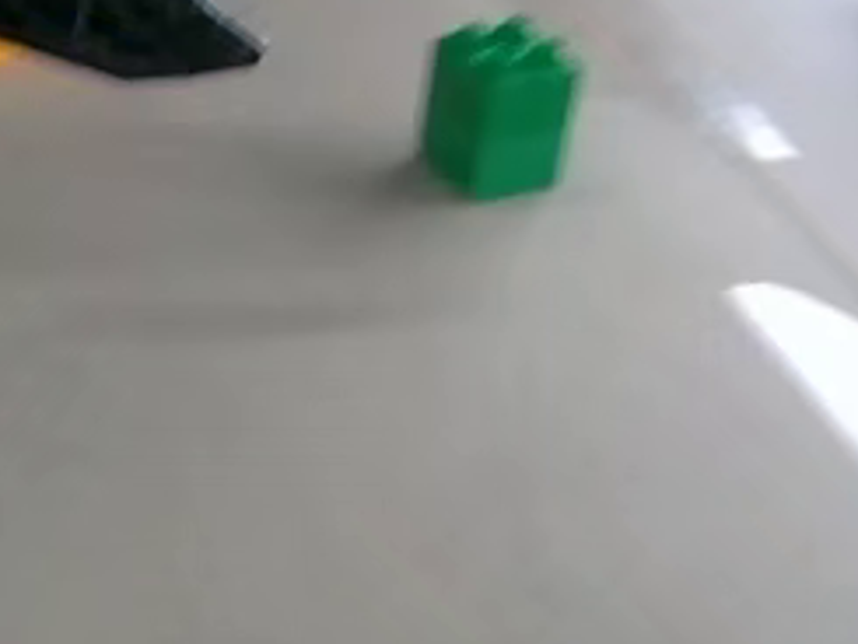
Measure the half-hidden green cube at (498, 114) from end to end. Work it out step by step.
Actual span ≈ 4.6 cm
Endpoints: (484, 196), (515, 20)
Span in pixels = sqrt((515 - 484)^2 + (196 - 20)^2) = 179 px
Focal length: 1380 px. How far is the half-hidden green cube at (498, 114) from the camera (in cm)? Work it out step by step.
Depth = focal length * actual span / span in pixels = 1380 * 4.6 / 179 = 35.5 cm
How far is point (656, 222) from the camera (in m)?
0.37
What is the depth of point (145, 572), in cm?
25.5
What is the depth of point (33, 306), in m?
0.31
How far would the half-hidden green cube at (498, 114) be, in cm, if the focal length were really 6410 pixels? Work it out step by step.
Depth = focal length * actual span / span in pixels = 6410 * 4.6 / 179 = 164.7 cm
